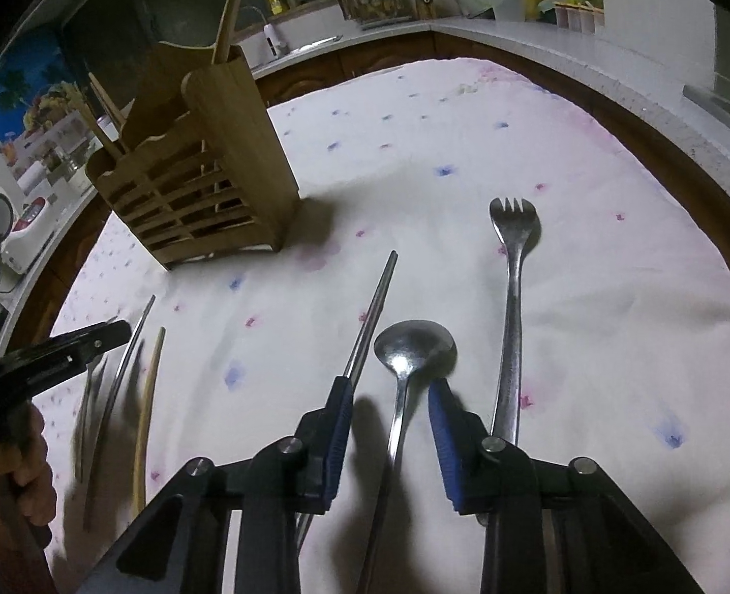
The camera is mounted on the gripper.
how far away is the white flowered cloth located at (610, 261) from the point at (519, 172)
9.8cm
the wooden utensil caddy located at (193, 175) vs the spoon located at (415, 348), which is further away
the wooden utensil caddy
What's the range from the camera to the point at (213, 104)?
14.0cm
If you measured straight from the wooden utensil caddy located at (193, 175) to the spoon located at (415, 348) with a ruler, what would you get?
17.1cm
Measure the long fork located at (512, 287) to the point at (155, 271), straight line.
30.9cm
Which is further into the scene, the long fork located at (512, 287) or the point at (519, 172)?
the point at (519, 172)
Please tell me the depth of the white flowered cloth located at (610, 261) as seen from the camera.
13.1cm
